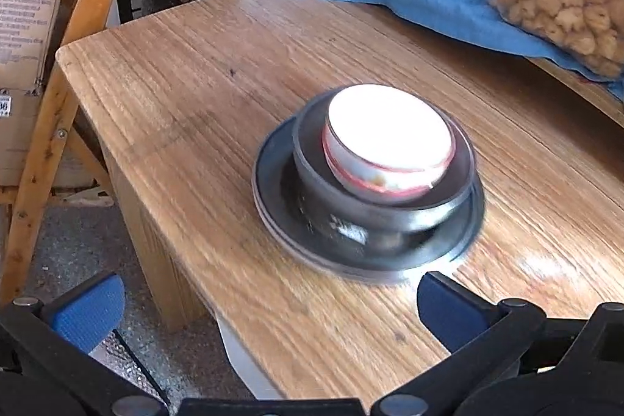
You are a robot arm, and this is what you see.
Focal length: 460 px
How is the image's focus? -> The image is somewhat blurry, especially around the stacked dishes.
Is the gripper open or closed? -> wide open
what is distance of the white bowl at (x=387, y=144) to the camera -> 269 mm.
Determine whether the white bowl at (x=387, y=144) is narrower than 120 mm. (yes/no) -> Yes.
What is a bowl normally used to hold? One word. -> food
